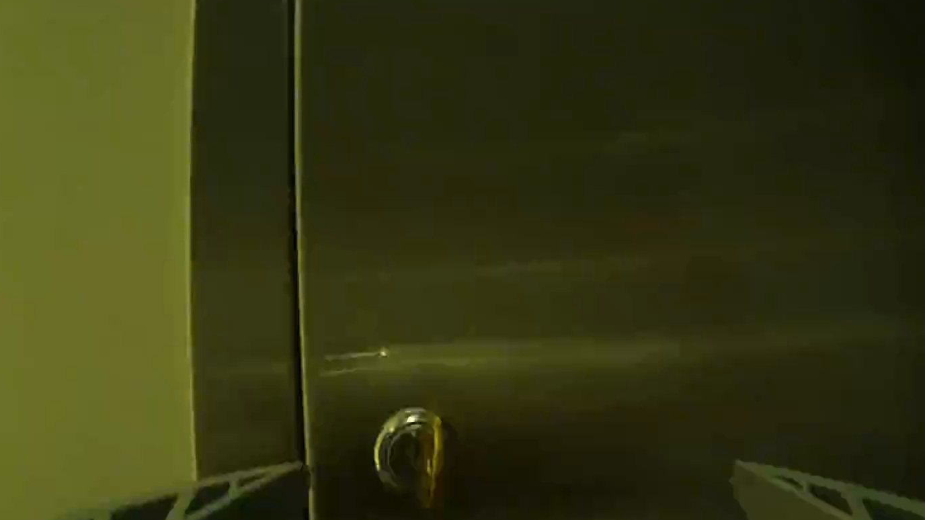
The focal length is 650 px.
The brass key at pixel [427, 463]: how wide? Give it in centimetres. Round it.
2 centimetres
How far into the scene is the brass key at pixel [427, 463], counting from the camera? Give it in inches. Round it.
6 inches
